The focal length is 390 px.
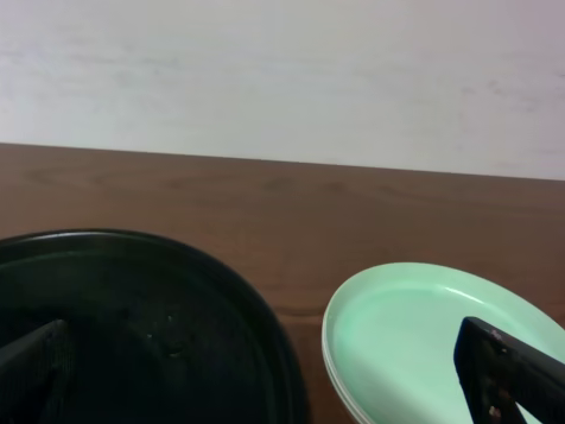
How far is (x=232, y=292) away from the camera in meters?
0.332

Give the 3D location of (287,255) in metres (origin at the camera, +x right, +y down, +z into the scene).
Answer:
(0.005, 0.046, 0.406)

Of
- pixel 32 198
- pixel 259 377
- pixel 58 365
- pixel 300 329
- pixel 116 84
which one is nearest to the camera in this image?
pixel 58 365

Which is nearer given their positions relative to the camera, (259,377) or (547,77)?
(259,377)

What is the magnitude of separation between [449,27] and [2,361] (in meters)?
0.602

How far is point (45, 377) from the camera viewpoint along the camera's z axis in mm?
81

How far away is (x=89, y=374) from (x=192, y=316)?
0.086 m

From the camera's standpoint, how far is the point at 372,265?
1.331 ft

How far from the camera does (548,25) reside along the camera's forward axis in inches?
20.83

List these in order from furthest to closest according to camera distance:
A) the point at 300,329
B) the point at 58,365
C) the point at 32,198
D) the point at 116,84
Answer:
the point at 116,84, the point at 32,198, the point at 300,329, the point at 58,365

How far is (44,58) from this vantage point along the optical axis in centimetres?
53.2

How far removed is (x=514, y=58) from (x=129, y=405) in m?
0.619

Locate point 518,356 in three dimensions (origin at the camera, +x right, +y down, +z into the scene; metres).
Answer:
(0.045, 0.028, 0.077)

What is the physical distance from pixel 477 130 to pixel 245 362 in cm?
51.0

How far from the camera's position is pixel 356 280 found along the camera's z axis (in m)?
0.333

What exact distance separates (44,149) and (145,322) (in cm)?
43.1

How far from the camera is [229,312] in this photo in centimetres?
32.0

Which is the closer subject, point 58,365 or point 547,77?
point 58,365

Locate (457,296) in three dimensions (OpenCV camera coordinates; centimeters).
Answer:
(15.3, 7.4, 34.7)

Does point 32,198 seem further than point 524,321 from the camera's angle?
Yes

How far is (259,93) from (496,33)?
1.083 feet

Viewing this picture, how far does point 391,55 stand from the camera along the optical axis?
0.543 m

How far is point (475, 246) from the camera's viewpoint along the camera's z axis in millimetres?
456
